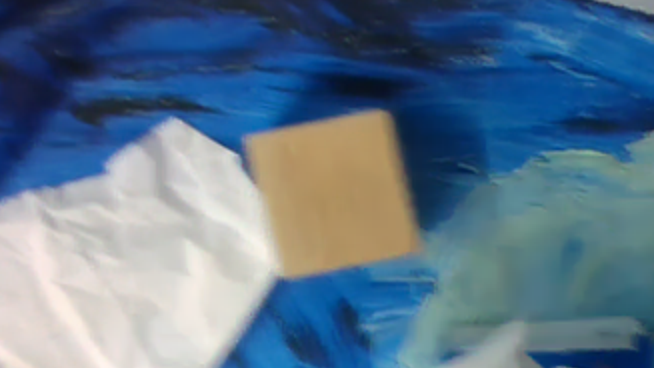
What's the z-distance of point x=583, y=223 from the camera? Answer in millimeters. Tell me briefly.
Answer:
Looking through the camera, point x=583, y=223 is about 416mm away.
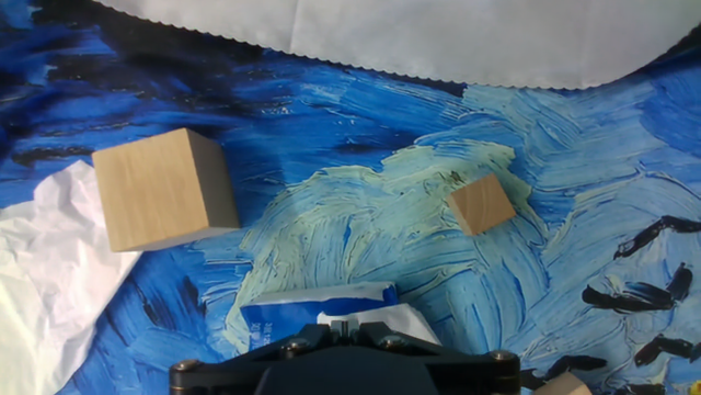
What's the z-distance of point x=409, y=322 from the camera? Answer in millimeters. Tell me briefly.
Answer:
Looking through the camera, point x=409, y=322 is about 296mm away.
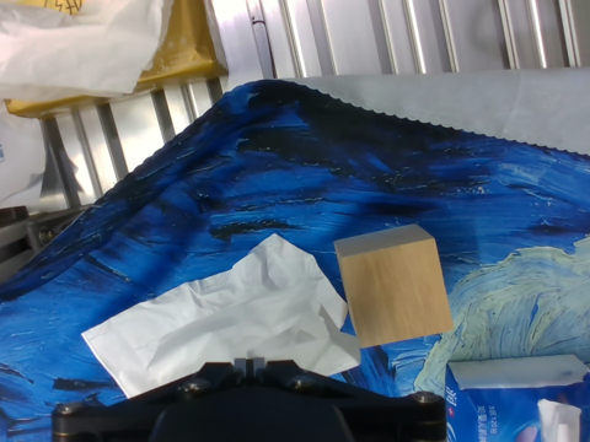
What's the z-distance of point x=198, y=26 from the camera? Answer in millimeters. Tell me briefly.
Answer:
Looking through the camera, point x=198, y=26 is about 327mm away.
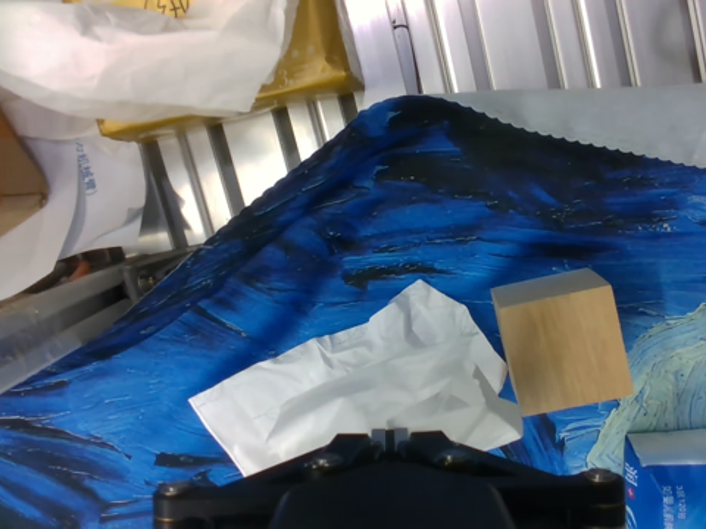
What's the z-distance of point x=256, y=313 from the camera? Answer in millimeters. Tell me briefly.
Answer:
Looking through the camera, point x=256, y=313 is about 408mm away.
